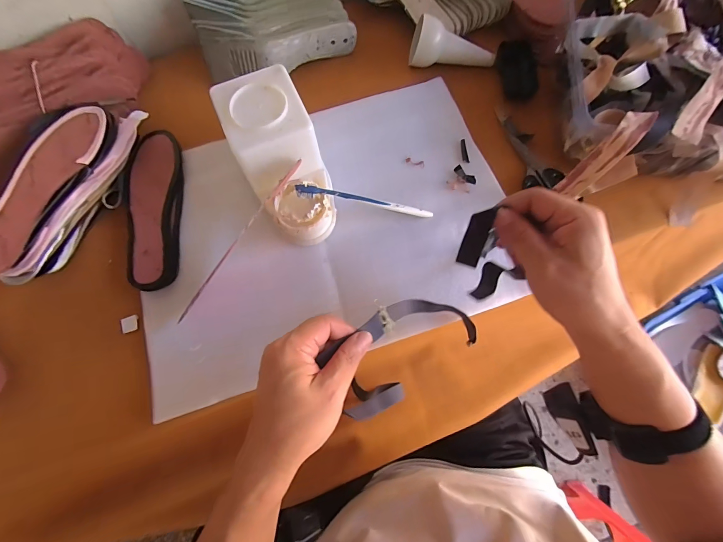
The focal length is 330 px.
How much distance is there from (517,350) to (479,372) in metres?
0.065

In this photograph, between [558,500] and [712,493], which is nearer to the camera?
[712,493]

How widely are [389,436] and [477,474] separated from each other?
0.115 metres

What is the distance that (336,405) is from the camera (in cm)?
25.8

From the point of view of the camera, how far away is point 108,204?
480 millimetres

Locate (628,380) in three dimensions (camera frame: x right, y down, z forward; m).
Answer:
(0.217, 0.089, 0.270)

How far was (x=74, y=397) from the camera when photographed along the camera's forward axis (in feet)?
1.410

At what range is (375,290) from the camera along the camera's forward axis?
0.429m

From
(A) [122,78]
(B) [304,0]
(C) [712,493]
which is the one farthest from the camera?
(B) [304,0]

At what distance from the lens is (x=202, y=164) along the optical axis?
0.489 m

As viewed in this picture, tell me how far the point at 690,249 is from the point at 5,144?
1.006 meters

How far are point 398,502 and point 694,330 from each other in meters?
1.069

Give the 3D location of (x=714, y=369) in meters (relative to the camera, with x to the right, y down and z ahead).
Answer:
(0.964, 0.268, 0.905)

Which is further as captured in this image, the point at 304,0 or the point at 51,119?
the point at 304,0

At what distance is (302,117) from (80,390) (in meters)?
0.453

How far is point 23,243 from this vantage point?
385 mm

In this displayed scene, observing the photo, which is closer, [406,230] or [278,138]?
[278,138]

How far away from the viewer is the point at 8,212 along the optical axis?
400mm

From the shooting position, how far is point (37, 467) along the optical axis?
0.415m

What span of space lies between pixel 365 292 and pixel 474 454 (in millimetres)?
264

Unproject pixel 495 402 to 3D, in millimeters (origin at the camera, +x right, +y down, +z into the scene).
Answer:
(187, 183, 463)

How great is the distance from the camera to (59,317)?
436mm

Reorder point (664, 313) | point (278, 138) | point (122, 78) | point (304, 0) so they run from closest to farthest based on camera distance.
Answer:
point (278, 138) → point (122, 78) → point (304, 0) → point (664, 313)
